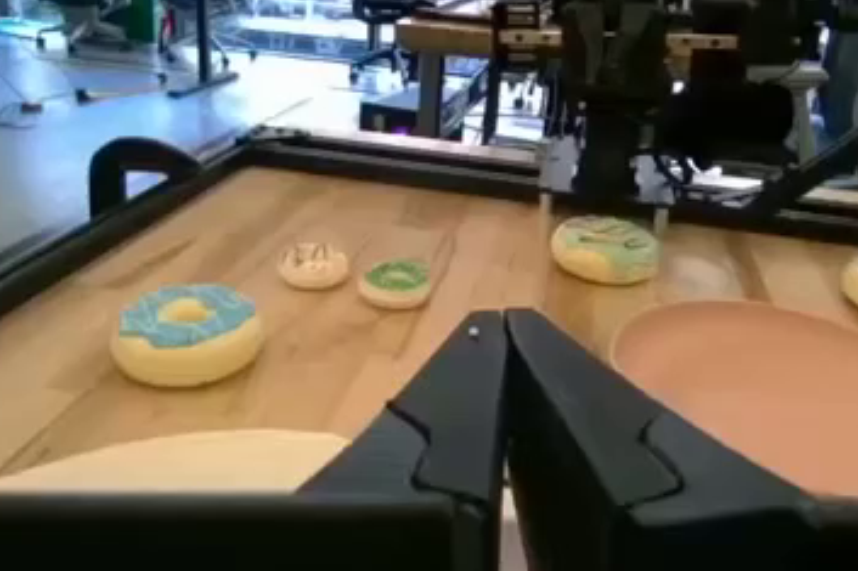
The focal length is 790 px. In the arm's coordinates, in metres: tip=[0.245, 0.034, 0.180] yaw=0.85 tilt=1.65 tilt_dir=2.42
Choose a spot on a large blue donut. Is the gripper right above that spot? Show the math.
Large blue donut: pixel (142, 324)
Going straight down, the gripper lands: below the image
Gap right in the image ≈ -0.161 m
Gap up in the image ≈ 0.298 m
Image right, in the arm's axes = (cos(yaw), sin(yaw)) = (cos(0.85), sin(0.85)) = (0.660, 0.751)
Image up, in the arm's axes = (-sin(yaw), cos(yaw)) = (-0.751, 0.660)
Move = gap right × image right + gap up × image up = -0.161 × (0.660, 0.751) + 0.298 × (-0.751, 0.660) = (-0.330, 0.076) m
New position = tip + move = (0.245, 0.034) + (-0.330, 0.076) = (-0.085, 0.110) m
Length of the move = √((-0.330)² + 0.076²) = 0.339 m
Lined up (within 0.02 m)? 0.339 ≥ 0.02, so no
